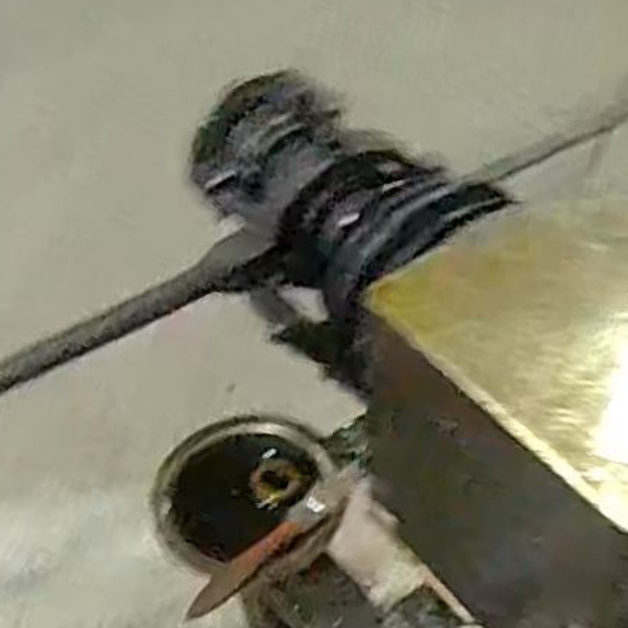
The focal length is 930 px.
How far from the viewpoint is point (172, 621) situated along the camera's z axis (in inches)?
56.23

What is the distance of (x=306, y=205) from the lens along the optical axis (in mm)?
572

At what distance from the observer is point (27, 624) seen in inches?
57.39

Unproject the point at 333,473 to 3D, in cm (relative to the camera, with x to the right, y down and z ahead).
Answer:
(1.5, 11.4, 66.0)

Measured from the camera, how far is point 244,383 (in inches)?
63.60

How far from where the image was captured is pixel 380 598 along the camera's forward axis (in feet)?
2.155

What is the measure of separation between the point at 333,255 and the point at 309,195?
40 mm

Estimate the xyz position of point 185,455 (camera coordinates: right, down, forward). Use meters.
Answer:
(-0.092, 0.104, 0.688)

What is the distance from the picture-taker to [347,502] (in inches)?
25.88

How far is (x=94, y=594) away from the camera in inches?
57.80

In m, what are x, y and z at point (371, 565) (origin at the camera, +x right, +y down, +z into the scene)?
(0.042, 0.181, 0.660)

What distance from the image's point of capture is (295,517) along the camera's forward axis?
63.2cm

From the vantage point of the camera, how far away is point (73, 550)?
1499 mm
